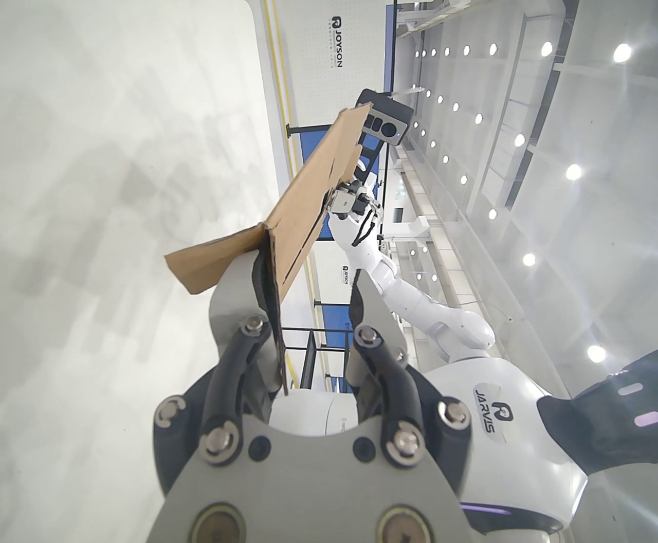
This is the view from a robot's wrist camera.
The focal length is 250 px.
Comparing pixel (512, 181) with pixel (559, 411), the nearer to the camera is pixel (559, 411).
Pixel (453, 259) lies at a distance from pixel (550, 98) of about 3.1 meters.
Depth comparison of pixel (470, 257) and pixel (550, 98): the farther is pixel (470, 257).
The camera sees pixel (181, 127) at a depth of 0.3 meters.
The camera is separated from pixel (453, 259) by 5.4 meters.
Straight-line distance, pixel (470, 257) to pixel (181, 127): 5.9 meters.
The distance separating pixel (490, 18) and pixel (559, 411) is roughly 6.7 meters.
The camera is separated from pixel (490, 18) by 4.0 meters.
